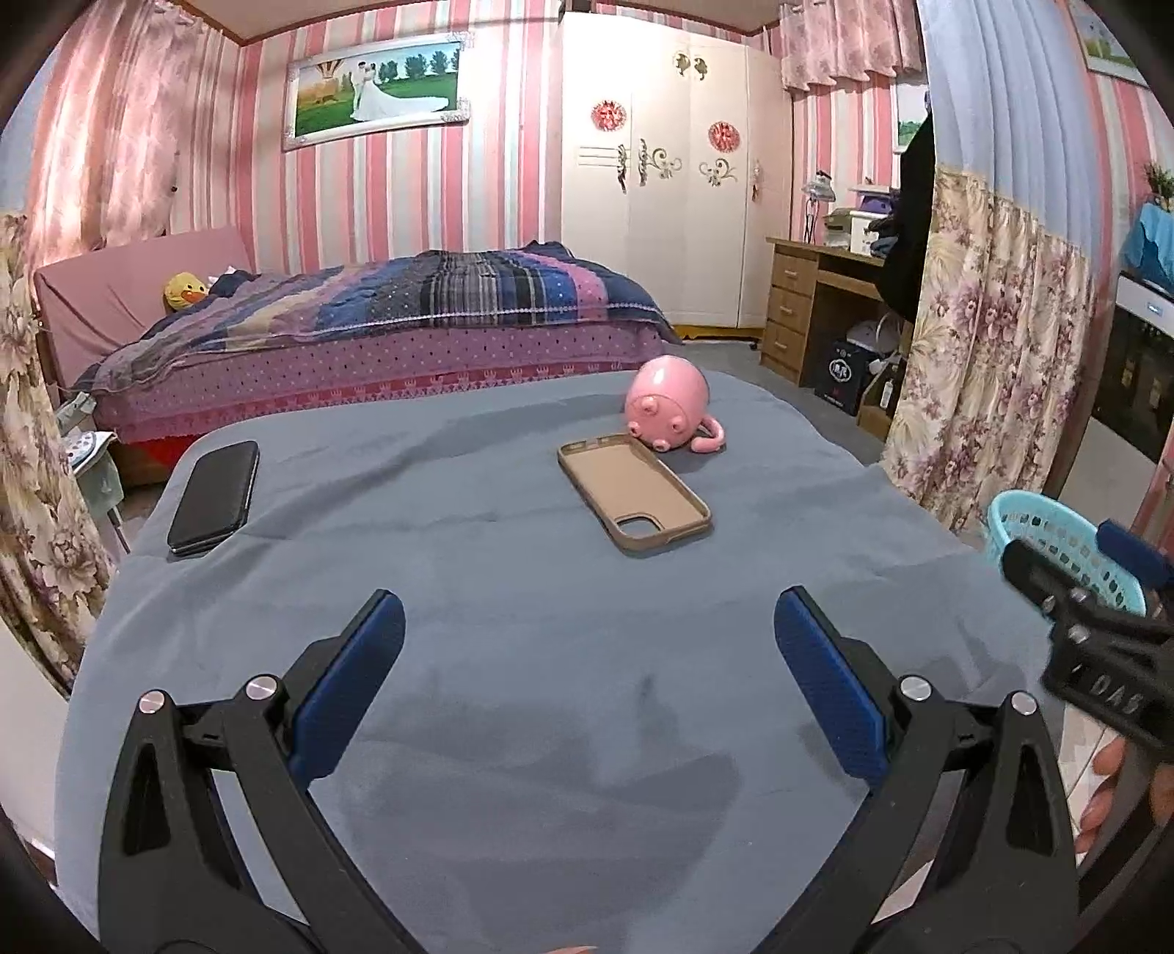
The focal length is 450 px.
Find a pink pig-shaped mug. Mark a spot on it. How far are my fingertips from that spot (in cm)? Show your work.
Where the fingertips would meet: at (585, 585), depth ≈ 13.1 cm
Pink pig-shaped mug: at (666, 402), depth ≈ 38.8 cm
Ahead = object depth − fingertip depth = 38.8 − 13.1 = 25.7 cm
Right of the fingertips ≈ 7.0 cm
Down from the fingertips ≈ -9.1 cm
Total distance = √(ahead² + right² + down²) = √(25.7² + 7.0² + (-9.1)²) = 28.1 cm
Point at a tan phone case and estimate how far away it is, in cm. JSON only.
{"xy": [617, 475], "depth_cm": 37.3}
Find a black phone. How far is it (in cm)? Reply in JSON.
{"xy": [213, 505], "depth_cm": 28.8}
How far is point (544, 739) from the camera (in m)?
0.179
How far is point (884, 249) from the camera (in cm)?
136.1
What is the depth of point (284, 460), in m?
0.372
